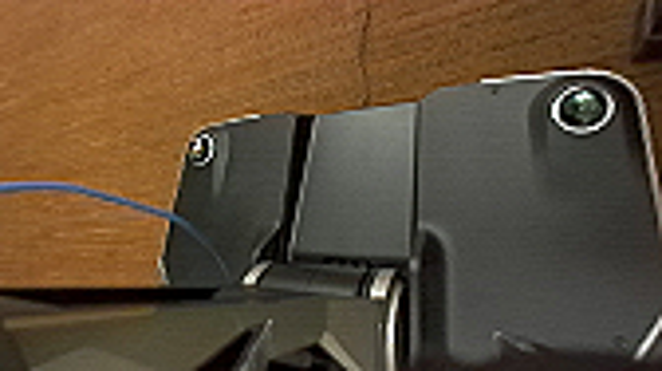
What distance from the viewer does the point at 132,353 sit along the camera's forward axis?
0.155 meters

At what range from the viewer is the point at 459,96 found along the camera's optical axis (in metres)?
0.451

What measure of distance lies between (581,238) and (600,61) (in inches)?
17.30

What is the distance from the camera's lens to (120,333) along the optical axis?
0.498 ft

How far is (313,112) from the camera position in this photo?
84.9cm

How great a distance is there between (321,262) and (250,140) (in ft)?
0.751

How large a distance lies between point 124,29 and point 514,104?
126.4cm

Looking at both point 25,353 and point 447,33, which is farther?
point 447,33

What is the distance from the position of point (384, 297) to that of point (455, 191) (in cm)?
16.3

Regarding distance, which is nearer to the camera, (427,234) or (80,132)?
(427,234)

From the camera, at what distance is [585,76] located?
388 millimetres

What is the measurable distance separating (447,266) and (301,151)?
0.270 meters

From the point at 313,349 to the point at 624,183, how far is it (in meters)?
0.344

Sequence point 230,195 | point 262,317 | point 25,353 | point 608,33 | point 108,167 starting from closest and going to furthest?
point 25,353 → point 262,317 → point 230,195 → point 608,33 → point 108,167

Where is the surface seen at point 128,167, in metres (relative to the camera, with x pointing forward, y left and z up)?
(1.090, 0.619, 0.053)

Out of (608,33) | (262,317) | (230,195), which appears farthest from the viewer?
(608,33)

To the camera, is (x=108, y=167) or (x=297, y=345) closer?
(x=297, y=345)

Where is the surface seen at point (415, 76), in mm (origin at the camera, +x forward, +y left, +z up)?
(763, -183, 232)

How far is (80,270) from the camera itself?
1160mm

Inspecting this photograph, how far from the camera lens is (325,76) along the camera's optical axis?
84.8 cm

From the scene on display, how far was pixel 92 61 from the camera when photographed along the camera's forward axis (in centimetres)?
125.4

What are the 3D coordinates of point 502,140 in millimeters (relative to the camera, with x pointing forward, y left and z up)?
(416, -201, 53)

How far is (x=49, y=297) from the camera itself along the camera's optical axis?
6.60 inches
